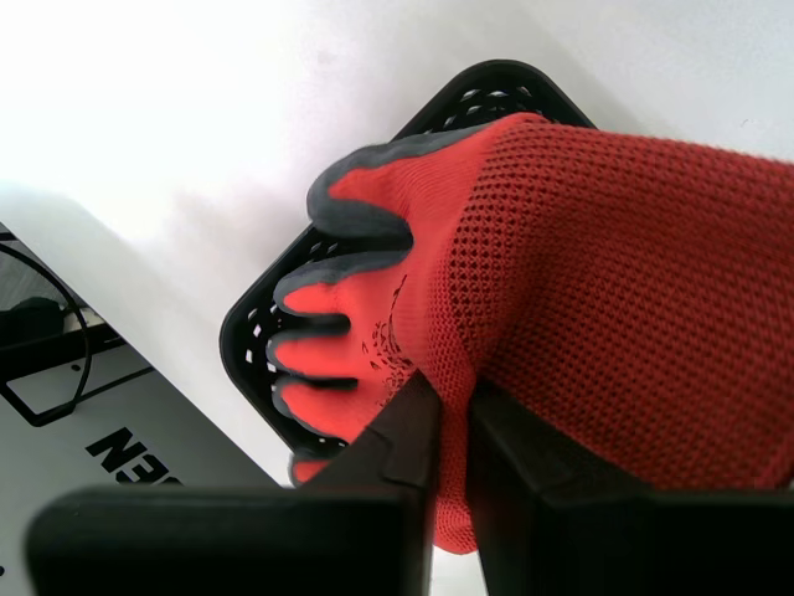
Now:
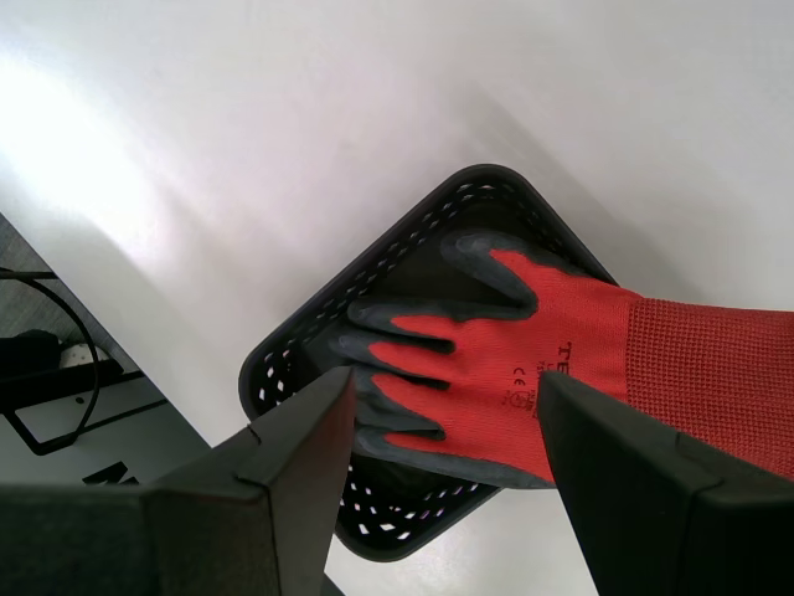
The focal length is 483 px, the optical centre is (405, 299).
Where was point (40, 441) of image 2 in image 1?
[36, 412]
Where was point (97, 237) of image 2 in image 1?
[52, 190]
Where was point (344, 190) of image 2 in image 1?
[326, 114]
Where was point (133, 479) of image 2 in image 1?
[139, 444]
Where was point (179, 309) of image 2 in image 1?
[153, 266]
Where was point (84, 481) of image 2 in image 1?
[87, 450]
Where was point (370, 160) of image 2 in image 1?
[354, 75]
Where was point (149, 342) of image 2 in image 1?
[125, 304]
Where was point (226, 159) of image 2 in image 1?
[186, 86]
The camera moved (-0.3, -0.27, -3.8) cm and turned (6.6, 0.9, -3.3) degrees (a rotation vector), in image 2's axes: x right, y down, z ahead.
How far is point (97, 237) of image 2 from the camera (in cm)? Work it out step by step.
Match in image 1: (52, 190)
Lens distortion: small
Corrected for the turn = (52, 190) rotated by (-6.6, -0.9, 3.3) degrees = (53, 226)
Disparity in x = 53 - 97 = -44 px
Pixels from centre = 53 - 405 = -352 px
Depth = (focal length · move right - pixels from centre · move ahead) / disparity = (483 · (-0.3) - (-352) · (-3.8)) / (-44) = (-144.9 - 1337.6) / (-44) = -1482.5 / (-44) = 33.7 cm
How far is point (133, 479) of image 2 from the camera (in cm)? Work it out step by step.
Match in image 1: (139, 444)
Lens distortion: small
Corrected for the turn = (139, 444) rotated by (-6.6, -0.9, 3.3) degrees = (108, 492)
Disparity in x = 108 - 133 = -25 px
Pixels from centre = 108 - 405 = -297 px
Depth = (focal length · move right - pixels from centre · move ahead) / disparity = (483 · (-0.3) - (-297) · (-3.8)) / (-25) = (-144.9 - 1128.6) / (-25) = -1273.5 / (-25) = 50.9 cm
